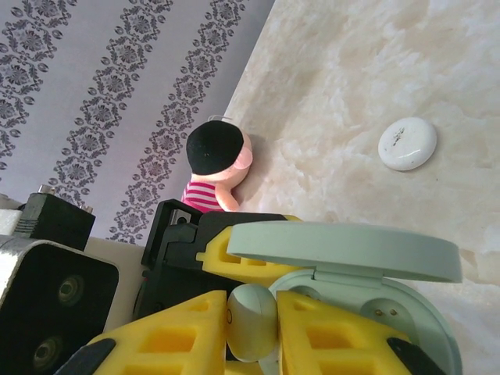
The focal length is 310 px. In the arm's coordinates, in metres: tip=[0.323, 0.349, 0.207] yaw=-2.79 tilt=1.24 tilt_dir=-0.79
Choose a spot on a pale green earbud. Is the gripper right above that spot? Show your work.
Pale green earbud: pixel (254, 320)
Spot straight below the gripper: (252, 306)
Offset right in the image ≈ 0.006 m
Offset up in the image ≈ -0.005 m
Image right, in the arm's axes = (cos(yaw), sin(yaw)) = (cos(-2.79), sin(-2.79)) = (-0.939, -0.344)
Image up, in the arm's axes = (-sin(yaw), cos(yaw)) = (0.344, -0.939)
Move = offset right × image right + offset up × image up = 0.006 × (-0.939, -0.344) + (-0.005) × (0.344, -0.939) = (-0.007, 0.003) m
New position = tip + move = (0.323, 0.349) + (-0.007, 0.003) = (0.316, 0.352) m
Length of the move = √((-0.007)² + 0.003²) = 0.008 m
Lined up (within 0.02 m)? 0.008 < 0.02, so yes
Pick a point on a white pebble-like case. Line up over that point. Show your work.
White pebble-like case: pixel (407, 143)
Spot straight below the gripper: (252, 306)
Offset right in the image ≈ 0.009 m
Offset up in the image ≈ 0.159 m
Image right, in the arm's axes = (cos(yaw), sin(yaw)) = (cos(-2.79), sin(-2.79)) = (-0.939, -0.344)
Image up, in the arm's axes = (-sin(yaw), cos(yaw)) = (0.344, -0.939)
Move = offset right × image right + offset up × image up = 0.009 × (-0.939, -0.344) + 0.159 × (0.344, -0.939) = (0.046, -0.152) m
New position = tip + move = (0.323, 0.349) + (0.046, -0.152) = (0.369, 0.197) m
Length of the move = √(0.046² + (-0.152)²) = 0.159 m
Lined up to begin with (within 0.02 m)? 0.159 ≥ 0.02, so no
